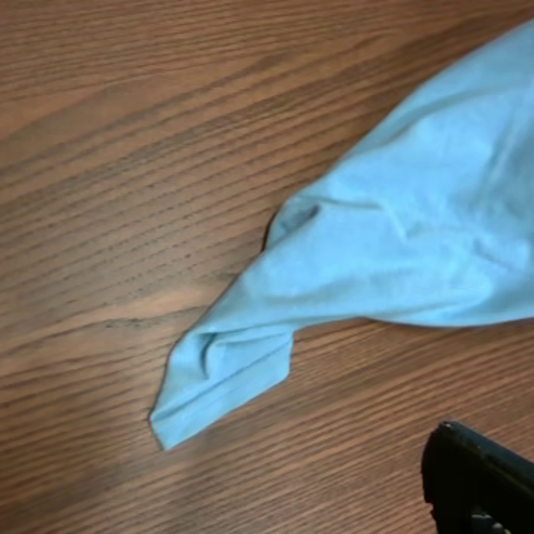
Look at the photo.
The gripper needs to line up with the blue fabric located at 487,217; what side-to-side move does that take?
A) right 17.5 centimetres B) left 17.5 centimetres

A)

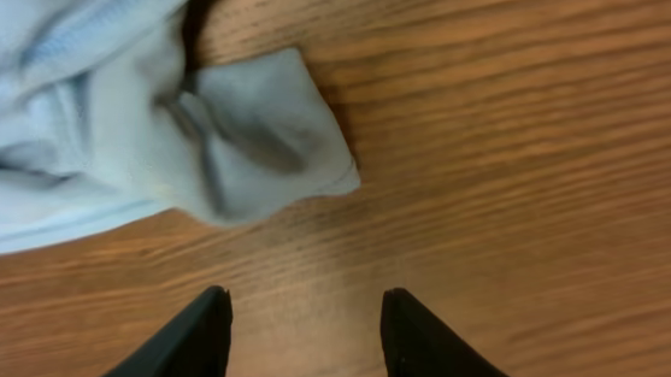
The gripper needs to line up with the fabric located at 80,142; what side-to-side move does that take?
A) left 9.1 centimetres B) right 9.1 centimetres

A)

